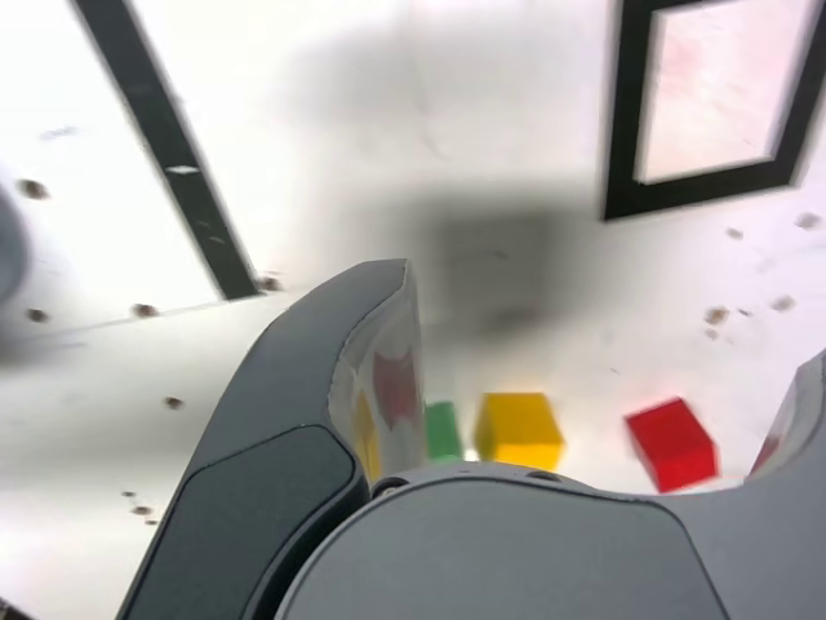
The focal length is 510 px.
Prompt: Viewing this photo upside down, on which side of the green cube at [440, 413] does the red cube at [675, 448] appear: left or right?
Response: left

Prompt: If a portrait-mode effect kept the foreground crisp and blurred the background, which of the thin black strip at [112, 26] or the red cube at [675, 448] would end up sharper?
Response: the thin black strip

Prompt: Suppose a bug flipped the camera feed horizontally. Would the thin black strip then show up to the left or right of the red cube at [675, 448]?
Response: right

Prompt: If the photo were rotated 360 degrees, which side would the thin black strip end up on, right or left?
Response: left

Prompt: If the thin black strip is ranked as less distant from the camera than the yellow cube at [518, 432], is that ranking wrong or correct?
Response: correct

